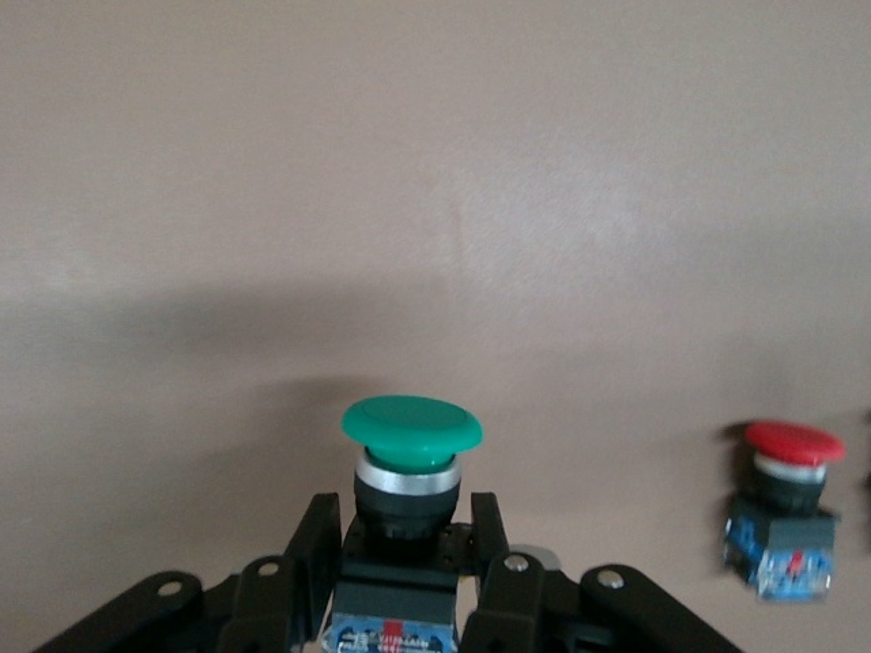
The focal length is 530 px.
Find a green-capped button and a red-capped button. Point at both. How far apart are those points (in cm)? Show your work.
Green-capped button: at (413, 434), depth ~ 14.1 cm
Red-capped button: at (787, 442), depth ~ 23.5 cm
Offset in the image plane ~ 16.6 cm
Depth offset = 23.5 - 14.1 = 9.4 cm
Straight-line distance = sqrt(offset in the image plane**2 + depth offset**2) = sqrt(16.6**2 + 9.4**2) = 19.1 cm
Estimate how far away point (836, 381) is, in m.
0.260
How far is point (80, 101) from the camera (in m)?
0.215
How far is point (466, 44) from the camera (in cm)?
22.7
